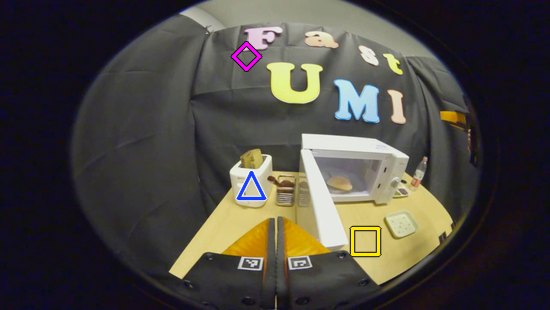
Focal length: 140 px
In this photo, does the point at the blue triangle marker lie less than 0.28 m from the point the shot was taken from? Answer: no
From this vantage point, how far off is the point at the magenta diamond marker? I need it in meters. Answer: 0.659 m
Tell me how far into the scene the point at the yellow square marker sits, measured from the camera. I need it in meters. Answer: 0.307 m
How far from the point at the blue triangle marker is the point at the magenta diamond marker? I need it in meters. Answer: 0.901 m
